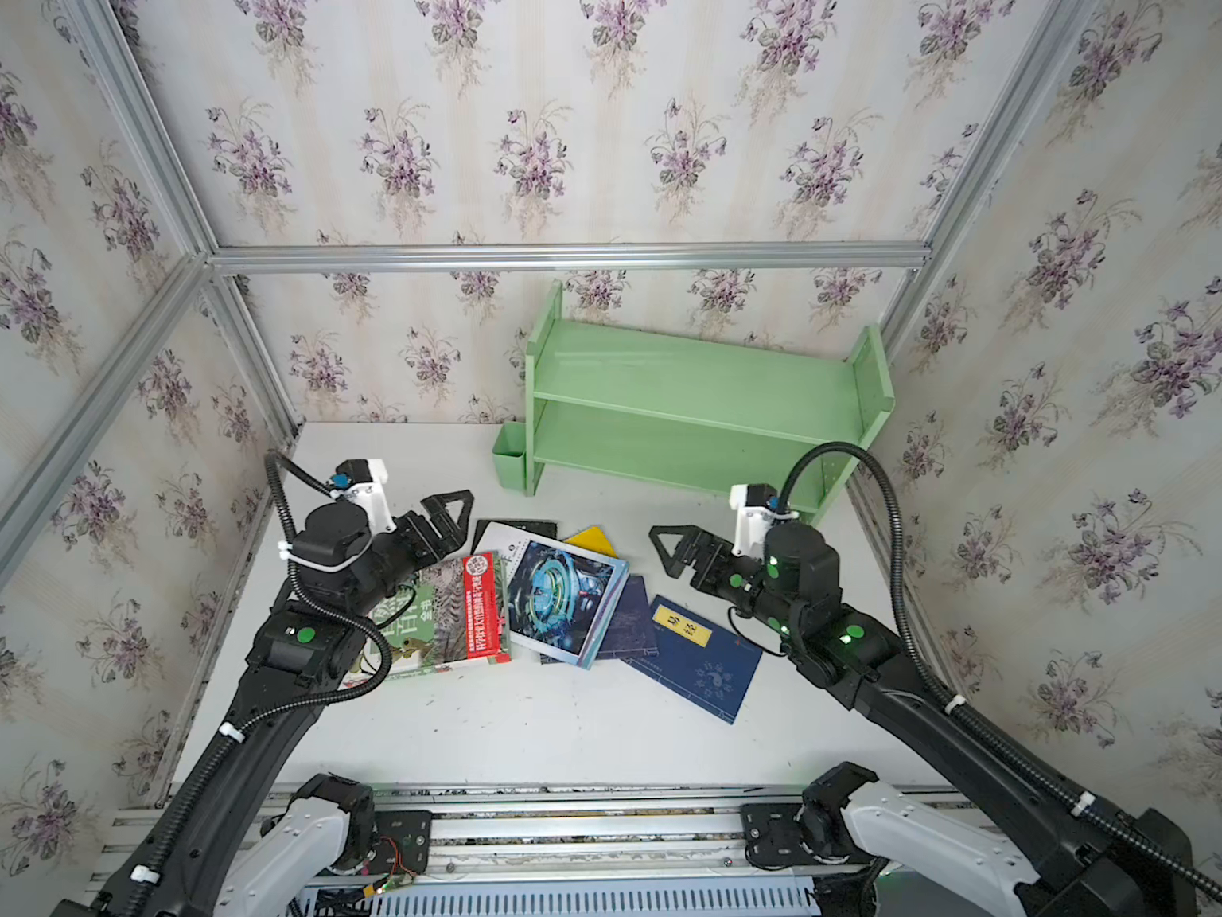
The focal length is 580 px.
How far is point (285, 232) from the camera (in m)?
1.00
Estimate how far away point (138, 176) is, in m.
0.83
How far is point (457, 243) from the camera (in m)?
1.02
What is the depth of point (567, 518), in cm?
107.1
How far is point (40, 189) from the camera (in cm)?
67.1
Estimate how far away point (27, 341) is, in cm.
65.3
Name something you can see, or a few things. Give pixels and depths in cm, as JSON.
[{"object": "aluminium frame horizontal bar", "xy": [453, 257], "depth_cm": 101.8}, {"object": "blue thin booklet", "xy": [713, 667], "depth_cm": 89.2}]
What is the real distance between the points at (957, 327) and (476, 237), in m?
0.82
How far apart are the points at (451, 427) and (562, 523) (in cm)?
35.4
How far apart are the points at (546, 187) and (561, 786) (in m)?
0.92
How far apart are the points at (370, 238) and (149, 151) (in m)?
0.32
